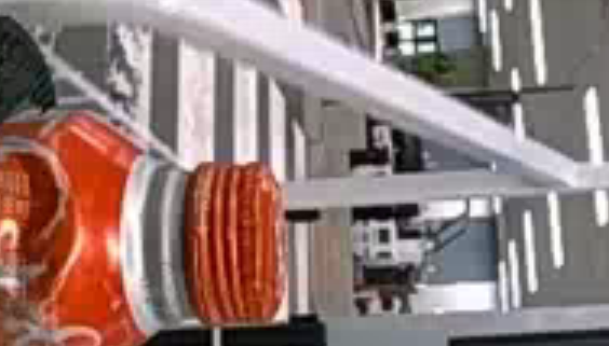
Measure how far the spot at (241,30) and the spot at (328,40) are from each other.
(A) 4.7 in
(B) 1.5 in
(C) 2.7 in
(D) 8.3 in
B
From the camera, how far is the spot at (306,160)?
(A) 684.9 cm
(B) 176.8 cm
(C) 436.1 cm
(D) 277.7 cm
A
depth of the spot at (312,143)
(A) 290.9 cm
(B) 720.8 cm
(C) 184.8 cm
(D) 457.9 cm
B
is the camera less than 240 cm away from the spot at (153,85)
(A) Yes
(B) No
B
